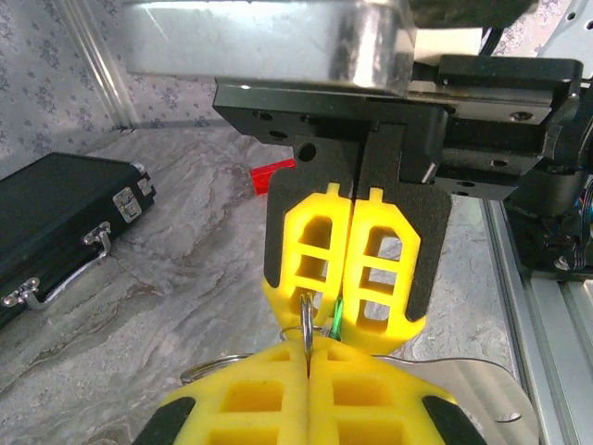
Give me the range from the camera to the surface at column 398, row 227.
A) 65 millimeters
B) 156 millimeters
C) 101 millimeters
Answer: C
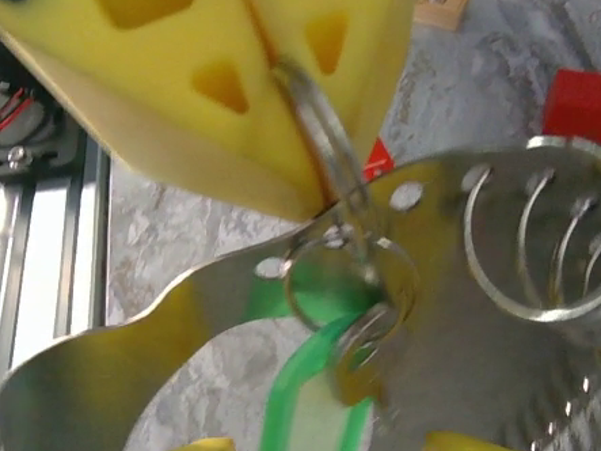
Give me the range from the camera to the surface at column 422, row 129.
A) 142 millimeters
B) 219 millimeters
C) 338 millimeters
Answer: C
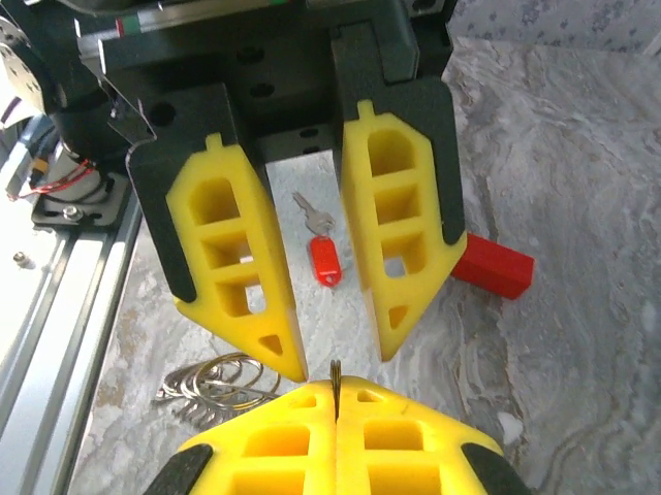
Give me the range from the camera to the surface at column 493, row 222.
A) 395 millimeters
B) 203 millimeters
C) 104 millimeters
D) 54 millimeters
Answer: A
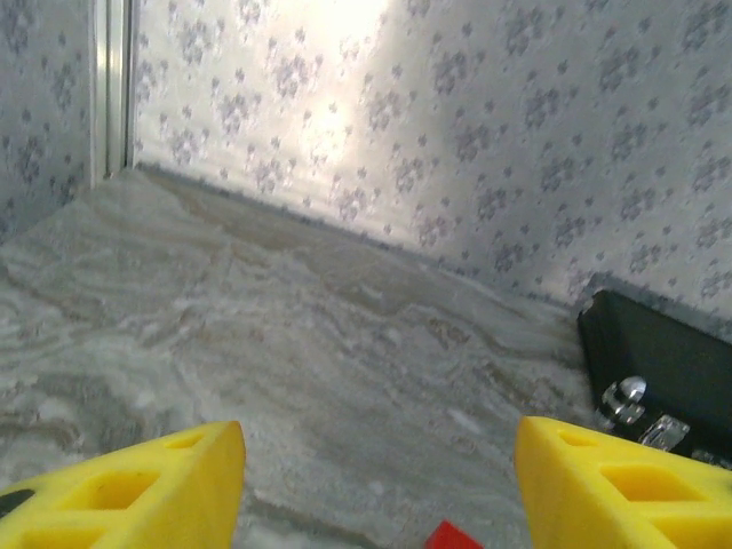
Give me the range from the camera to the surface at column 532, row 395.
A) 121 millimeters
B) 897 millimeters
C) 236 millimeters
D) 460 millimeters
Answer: D
